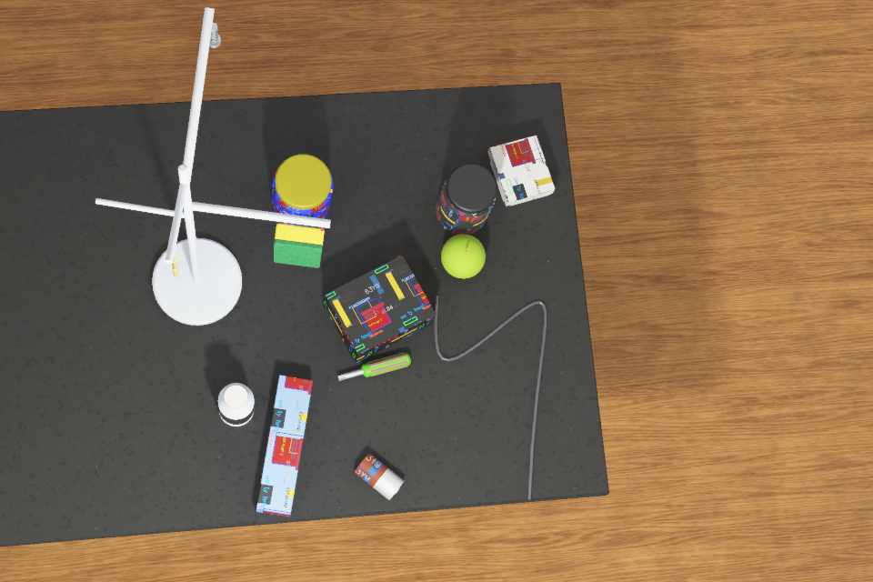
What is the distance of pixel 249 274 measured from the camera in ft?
7.432

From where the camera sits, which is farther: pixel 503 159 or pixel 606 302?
pixel 606 302

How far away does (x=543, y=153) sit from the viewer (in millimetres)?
2356

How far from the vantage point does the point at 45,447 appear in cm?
217.8

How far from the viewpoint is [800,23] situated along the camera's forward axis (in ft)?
10.225

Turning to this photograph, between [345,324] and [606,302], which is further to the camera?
[606,302]

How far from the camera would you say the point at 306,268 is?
89.61 inches

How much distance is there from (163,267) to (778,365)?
1.232m

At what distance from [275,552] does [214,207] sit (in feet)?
3.384

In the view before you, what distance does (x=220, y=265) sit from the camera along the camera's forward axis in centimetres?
224.9

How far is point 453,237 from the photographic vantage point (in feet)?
7.432

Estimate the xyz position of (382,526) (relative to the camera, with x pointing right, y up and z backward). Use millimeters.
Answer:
(-93, -405, -2801)

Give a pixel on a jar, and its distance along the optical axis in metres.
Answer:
(466, 199), 2.202 metres

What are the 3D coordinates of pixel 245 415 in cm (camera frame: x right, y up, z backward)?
(-25.2, -16.3, -214.9)

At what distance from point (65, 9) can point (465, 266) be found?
3.657 feet

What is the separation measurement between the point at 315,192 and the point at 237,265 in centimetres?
15.7

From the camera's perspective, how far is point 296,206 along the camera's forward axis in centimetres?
219.6

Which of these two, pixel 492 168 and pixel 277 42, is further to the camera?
pixel 277 42
